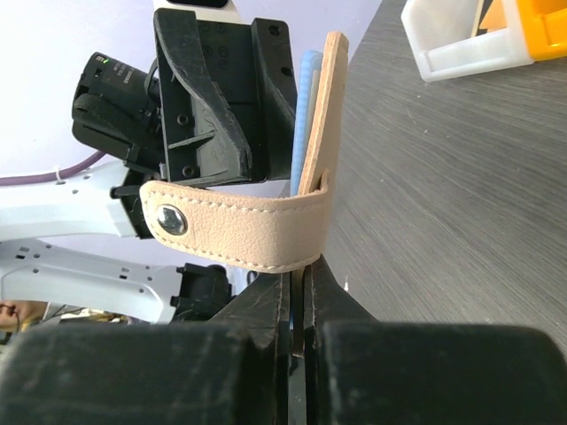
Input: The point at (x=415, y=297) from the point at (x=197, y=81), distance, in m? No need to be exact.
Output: It comes to 0.25 m.
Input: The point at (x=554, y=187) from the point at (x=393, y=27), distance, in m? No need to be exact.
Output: It comes to 0.37 m.
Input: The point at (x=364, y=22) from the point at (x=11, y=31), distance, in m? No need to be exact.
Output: It comes to 0.55 m.
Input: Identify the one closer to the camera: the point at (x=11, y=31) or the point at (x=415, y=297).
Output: That's the point at (x=415, y=297).
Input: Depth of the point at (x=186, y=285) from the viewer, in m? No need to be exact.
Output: Around 0.48 m.
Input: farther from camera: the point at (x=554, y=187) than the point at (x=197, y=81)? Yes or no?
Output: yes
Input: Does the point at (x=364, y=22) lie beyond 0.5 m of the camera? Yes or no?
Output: yes
